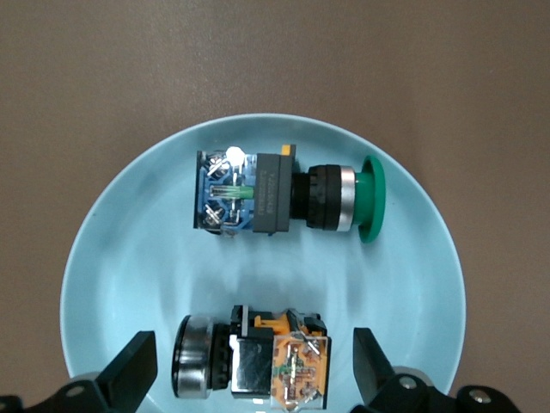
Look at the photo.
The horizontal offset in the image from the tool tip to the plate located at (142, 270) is 2.3in left.
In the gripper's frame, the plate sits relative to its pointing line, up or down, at 1.3in up.
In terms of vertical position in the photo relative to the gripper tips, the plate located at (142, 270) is further up.
